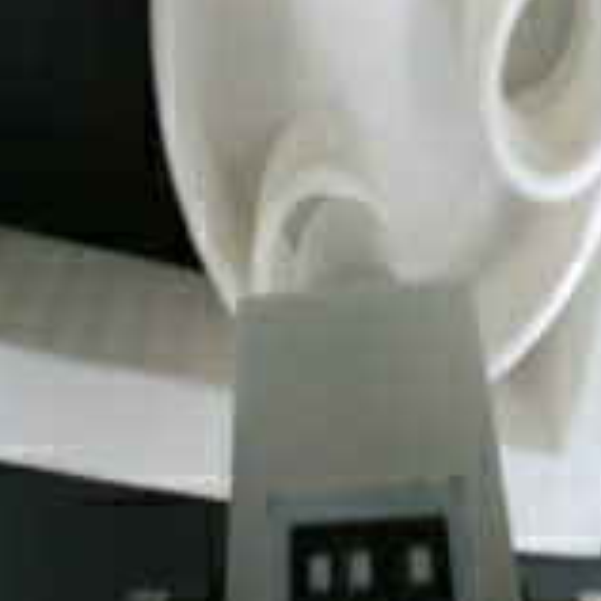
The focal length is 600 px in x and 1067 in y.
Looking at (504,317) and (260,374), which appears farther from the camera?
(504,317)

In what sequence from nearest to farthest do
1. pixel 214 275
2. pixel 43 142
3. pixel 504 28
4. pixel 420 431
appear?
pixel 420 431, pixel 504 28, pixel 214 275, pixel 43 142

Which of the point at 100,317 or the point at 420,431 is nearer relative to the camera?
the point at 420,431

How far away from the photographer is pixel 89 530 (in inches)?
7.92

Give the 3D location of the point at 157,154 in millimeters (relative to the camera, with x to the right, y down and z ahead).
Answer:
(-38, -22, 162)

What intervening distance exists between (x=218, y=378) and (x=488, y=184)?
74 mm

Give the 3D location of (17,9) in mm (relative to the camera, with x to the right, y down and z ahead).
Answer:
(-69, -40, 151)

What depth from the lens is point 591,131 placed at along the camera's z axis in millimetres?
126

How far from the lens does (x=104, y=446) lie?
0.155 metres

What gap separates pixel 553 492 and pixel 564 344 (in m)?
0.023

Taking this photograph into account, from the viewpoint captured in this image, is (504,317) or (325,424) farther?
(504,317)

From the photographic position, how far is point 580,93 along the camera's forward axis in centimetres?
13.2

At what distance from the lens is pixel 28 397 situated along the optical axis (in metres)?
0.151

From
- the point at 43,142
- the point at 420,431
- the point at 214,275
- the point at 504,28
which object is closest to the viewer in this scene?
the point at 420,431

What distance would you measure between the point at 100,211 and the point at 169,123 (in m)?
0.048

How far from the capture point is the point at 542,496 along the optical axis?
15.6 centimetres

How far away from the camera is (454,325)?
0.283ft

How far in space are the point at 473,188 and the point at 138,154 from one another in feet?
0.288

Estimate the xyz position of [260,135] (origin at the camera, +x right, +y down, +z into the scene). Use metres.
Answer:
(-0.010, -0.023, 0.149)

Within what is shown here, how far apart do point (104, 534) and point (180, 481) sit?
0.188 feet

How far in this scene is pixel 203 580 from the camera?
0.207 m

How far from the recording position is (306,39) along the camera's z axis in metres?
0.143
